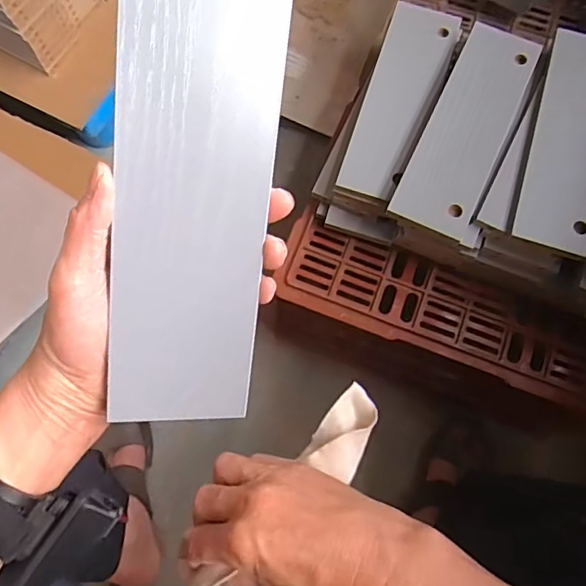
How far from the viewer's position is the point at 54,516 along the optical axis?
0.306 m

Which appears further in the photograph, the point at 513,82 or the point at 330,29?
the point at 330,29

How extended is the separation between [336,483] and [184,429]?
0.492 meters

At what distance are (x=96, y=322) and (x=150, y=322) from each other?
2.9 centimetres

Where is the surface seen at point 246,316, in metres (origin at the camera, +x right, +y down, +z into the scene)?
(-0.027, 0.014, 0.302)

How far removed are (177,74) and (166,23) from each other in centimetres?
2.2

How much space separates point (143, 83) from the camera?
24.7 cm

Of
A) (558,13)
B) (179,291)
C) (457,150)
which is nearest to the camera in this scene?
(179,291)

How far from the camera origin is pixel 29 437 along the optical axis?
288 millimetres

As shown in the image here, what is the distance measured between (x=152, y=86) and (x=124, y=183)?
0.049 m

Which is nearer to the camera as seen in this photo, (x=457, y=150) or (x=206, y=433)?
(x=457, y=150)

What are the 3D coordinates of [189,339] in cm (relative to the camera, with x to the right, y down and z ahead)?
(-6.0, 2.7, 30.1)

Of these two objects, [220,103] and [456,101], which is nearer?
[220,103]

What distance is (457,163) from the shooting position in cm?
54.1

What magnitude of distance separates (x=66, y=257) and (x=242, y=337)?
10.5 cm

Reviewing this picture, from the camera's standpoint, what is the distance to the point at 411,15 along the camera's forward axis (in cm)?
60.9

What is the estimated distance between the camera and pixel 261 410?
0.798 m

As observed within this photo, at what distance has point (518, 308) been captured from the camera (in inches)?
23.25

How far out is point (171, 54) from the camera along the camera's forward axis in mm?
247

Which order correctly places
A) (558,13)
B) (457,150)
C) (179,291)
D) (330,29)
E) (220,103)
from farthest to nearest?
(330,29) → (558,13) → (457,150) → (179,291) → (220,103)

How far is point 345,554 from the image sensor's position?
0.296 metres

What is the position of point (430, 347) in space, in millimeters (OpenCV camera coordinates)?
(158, 62, 594)

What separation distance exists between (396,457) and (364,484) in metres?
0.062
